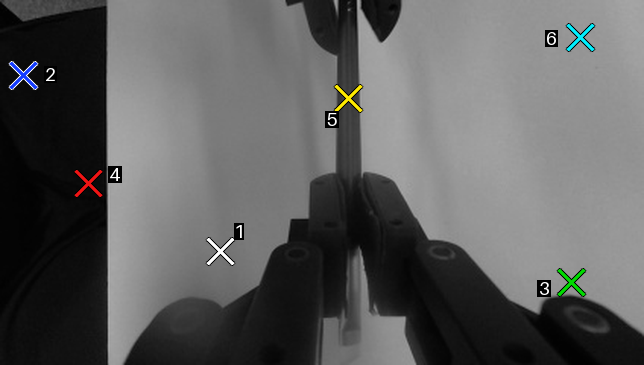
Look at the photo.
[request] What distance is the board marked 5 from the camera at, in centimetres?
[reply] 10.3 centimeters
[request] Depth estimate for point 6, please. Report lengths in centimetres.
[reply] 17.6 centimeters
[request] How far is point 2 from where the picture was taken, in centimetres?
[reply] 30.6 centimeters
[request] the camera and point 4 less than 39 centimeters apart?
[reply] Yes
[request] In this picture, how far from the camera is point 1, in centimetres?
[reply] 17.6 centimeters
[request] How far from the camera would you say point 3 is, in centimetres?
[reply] 16.1 centimeters
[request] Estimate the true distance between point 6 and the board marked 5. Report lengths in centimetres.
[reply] 15.8 centimeters
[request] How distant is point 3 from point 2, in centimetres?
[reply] 45.1 centimeters
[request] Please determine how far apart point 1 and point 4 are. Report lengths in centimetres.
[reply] 19.4 centimeters
